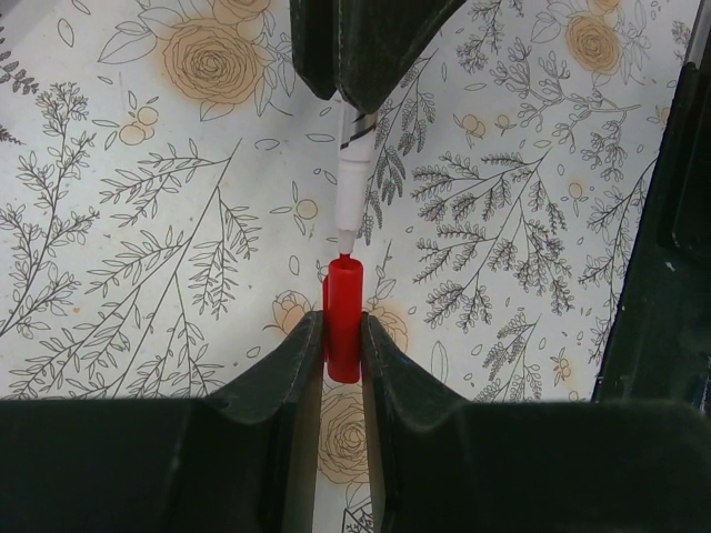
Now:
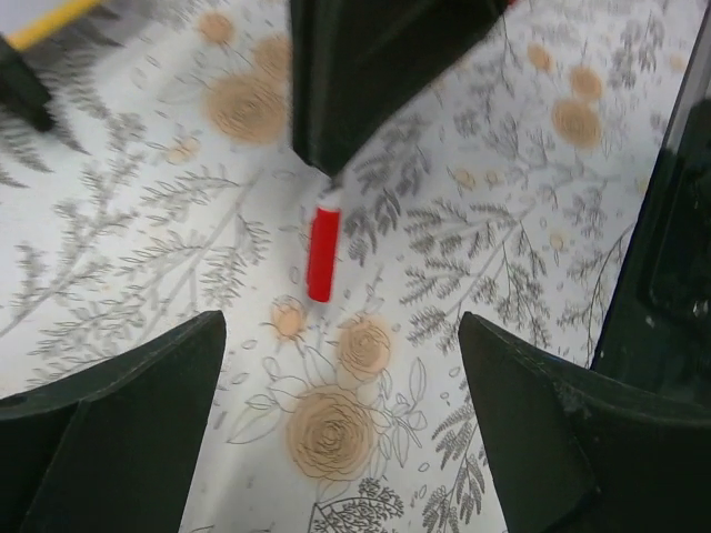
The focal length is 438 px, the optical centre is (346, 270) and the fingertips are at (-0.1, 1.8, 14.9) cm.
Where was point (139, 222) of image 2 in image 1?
[102, 224]
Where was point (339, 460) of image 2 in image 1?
[365, 461]
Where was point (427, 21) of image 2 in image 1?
out of view
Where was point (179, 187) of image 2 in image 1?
[143, 173]
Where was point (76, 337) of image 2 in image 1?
[52, 372]
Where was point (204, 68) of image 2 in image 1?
[148, 10]
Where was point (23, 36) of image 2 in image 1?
out of view
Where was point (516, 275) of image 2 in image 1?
[534, 234]
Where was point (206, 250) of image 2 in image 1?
[187, 248]
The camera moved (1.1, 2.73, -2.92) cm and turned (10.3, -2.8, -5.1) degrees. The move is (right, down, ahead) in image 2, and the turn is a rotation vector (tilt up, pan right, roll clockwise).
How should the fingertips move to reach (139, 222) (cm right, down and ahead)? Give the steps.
In image 1: (102, 224)
Lens distortion: small
Without the rotation = (102, 224) rotated by (-10.3, 2.8, 5.1) degrees = (132, 283)
Shift in y = 283 - 222 = 61 px
Pixels from centre = 283 - 270 = 13 px
Depth = (focal length × move down - pixels from centre × move ahead) / shift = (438 × 2.73 - 13 × (-2.92)) / 61 = (1195.74 - (-37.96)) / 61 = 1233.7 / 61 = 20.2 cm
Right of the camera = (x - centre x) × depth / focal length = (139 - 346) × 20.2 / 438 = -9.5 cm
Down from the camera = (y - centre y) × depth / focal length = (222 - 270) × 20.2 / 438 = -2.2 cm
From the fingertips = (right, down, depth) - fingertips = (-9.5, -2.2, 20.2) - (-0.1, 1.8, 14.9) = (-9.4, -4.0, 5.3) cm
Is that point where the fingertips would close? no
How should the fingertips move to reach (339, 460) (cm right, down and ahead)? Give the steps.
In image 1: (365, 461)
Lens distortion: small
Without the rotation = (365, 461) rotated by (-10.3, 2.8, 5.1) degrees = (367, 567)
Shift in y = 567 - 460 = 107 px
Pixels from centre = 567 - 270 = 297 px
Depth = (focal length × move down - pixels from centre × move ahead) / shift = (438 × 2.73 - 297 × (-2.92)) / 107 = (1195.74 - (-867.24)) / 107 = 2062.98 / 107 = 19.3 cm
Right of the camera = (x - centre x) × depth / focal length = (339 - 346) × 19.3 / 438 = -0.3 cm
Down from the camera = (y - centre y) × depth / focal length = (460 - 270) × 19.3 / 438 = 8.4 cm
From the fingertips = (right, down, depth) - fingertips = (-0.3, 8.4, 19.3) - (-0.1, 1.8, 14.9) = (-0.2, 6.6, 4.4) cm
Is that point where the fingertips would close? no
